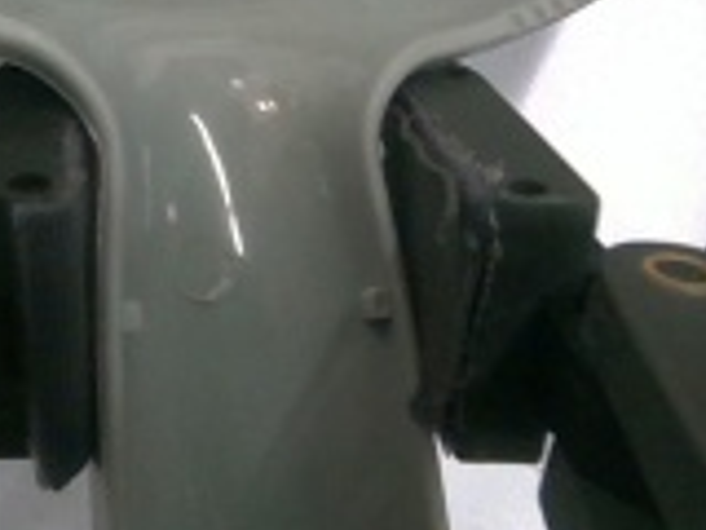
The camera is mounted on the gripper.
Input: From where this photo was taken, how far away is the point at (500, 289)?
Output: That's 9 centimetres.
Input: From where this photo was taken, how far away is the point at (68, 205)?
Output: That's 8 centimetres.
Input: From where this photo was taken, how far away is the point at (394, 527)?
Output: That's 9 centimetres.
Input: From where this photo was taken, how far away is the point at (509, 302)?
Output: That's 9 centimetres.
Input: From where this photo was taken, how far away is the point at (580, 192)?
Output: That's 9 centimetres.
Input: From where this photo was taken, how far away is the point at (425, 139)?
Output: That's 10 centimetres.
